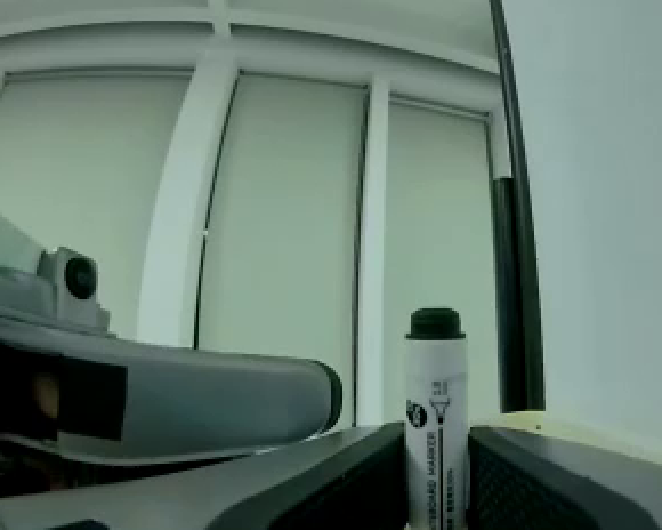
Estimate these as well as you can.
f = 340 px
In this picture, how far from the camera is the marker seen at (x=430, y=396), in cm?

Approximately 9.2 centimeters.

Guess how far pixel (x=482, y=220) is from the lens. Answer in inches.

It's roughly 70.7 inches from the lens.

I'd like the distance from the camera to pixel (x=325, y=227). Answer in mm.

I'd say 1759 millimeters.

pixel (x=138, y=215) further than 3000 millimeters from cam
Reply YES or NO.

NO

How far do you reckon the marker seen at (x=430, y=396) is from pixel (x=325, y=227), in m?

Straight line: 1.683 meters.

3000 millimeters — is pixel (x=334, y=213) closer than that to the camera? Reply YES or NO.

YES

